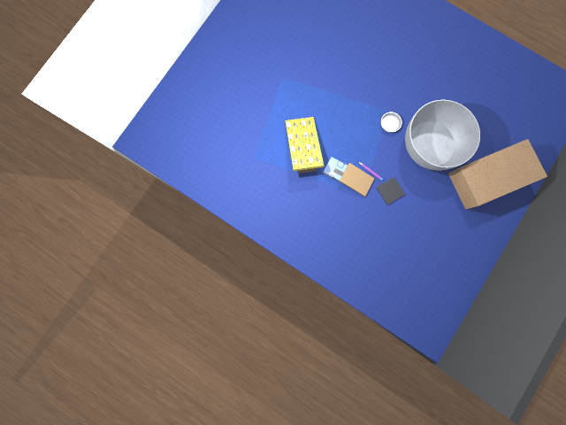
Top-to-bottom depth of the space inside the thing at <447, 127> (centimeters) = 10.4
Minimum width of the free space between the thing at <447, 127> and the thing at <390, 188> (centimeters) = 8.0
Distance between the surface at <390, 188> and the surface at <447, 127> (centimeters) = 28.7
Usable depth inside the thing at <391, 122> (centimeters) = 1.2
